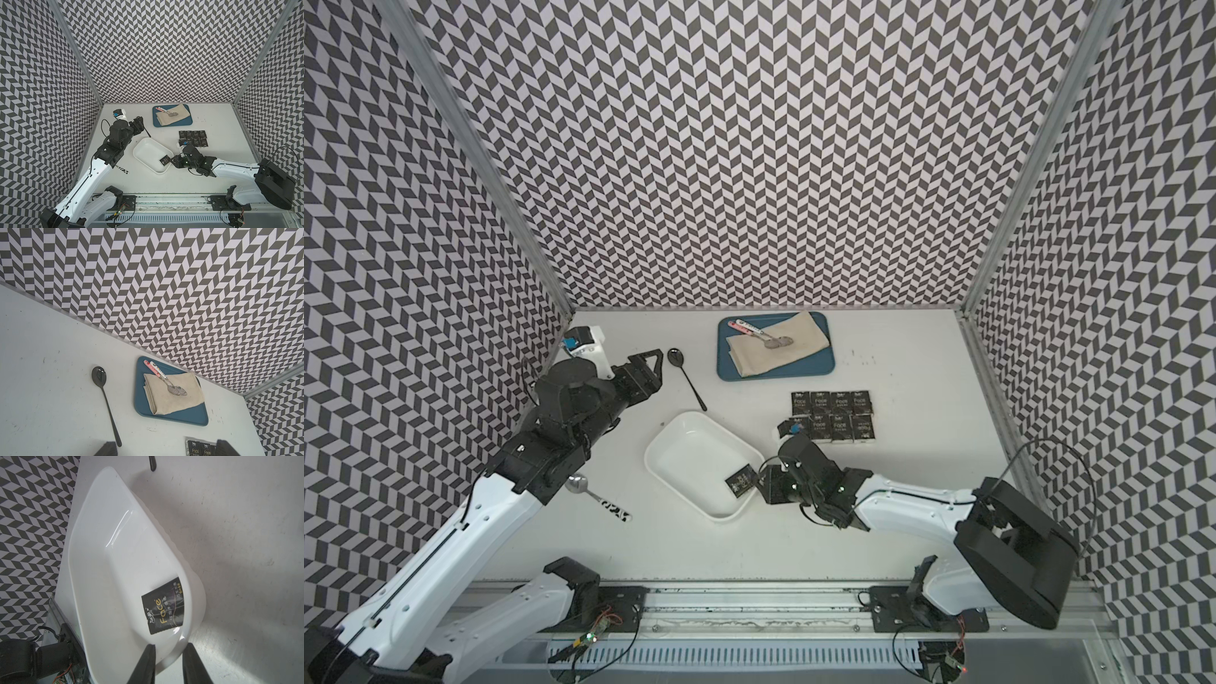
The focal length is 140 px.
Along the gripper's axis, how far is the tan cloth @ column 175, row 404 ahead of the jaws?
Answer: Approx. 31.6 centimetres
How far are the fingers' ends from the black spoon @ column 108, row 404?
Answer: Approx. 33.5 centimetres
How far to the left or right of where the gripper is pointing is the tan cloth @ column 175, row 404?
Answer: Right: 6.4 centimetres
